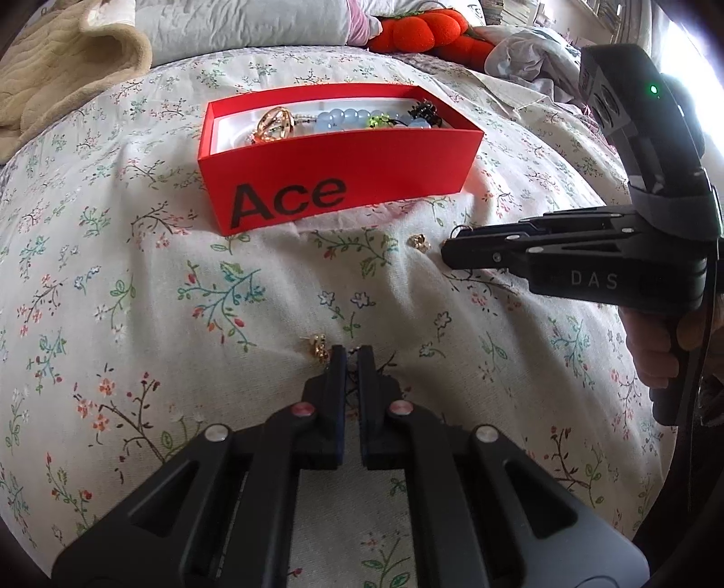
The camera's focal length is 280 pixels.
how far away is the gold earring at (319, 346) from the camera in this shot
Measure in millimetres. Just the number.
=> 126
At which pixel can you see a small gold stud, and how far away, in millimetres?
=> (419, 241), 155mm
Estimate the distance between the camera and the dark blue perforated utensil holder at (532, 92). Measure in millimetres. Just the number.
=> not in frame
